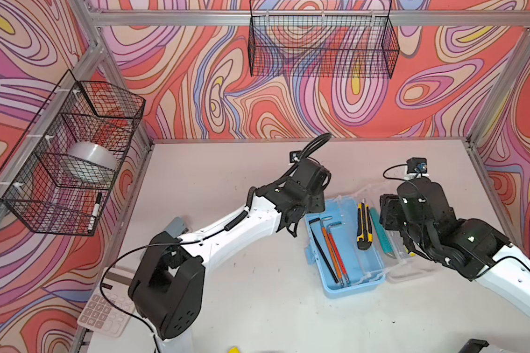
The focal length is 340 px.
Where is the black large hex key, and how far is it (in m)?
(312, 222), 1.014 m
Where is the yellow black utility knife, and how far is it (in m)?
(364, 239), 0.881 m
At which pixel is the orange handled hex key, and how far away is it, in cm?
(342, 274), 91.0 cm
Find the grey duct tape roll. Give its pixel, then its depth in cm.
(94, 152), 75.5 cm
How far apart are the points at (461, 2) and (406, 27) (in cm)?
14.6
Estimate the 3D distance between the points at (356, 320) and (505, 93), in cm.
85.2
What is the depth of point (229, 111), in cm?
118.4
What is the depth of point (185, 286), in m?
0.450
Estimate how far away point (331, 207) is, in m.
0.977
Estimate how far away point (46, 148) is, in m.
0.729
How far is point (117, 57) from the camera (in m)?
1.017
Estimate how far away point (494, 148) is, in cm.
117.3
